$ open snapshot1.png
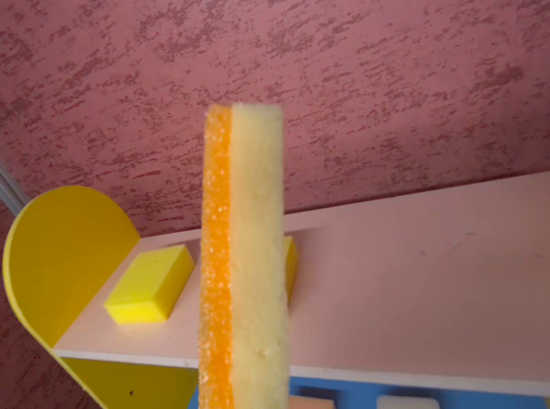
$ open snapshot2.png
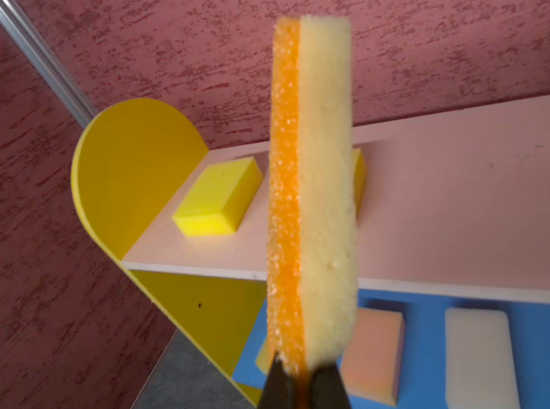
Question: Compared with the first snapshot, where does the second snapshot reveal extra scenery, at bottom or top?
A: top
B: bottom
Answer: B

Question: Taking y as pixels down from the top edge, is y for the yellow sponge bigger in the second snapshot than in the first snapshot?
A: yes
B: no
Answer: B

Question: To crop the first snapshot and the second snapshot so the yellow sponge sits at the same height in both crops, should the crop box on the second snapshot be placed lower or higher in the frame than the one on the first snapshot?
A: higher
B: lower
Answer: A

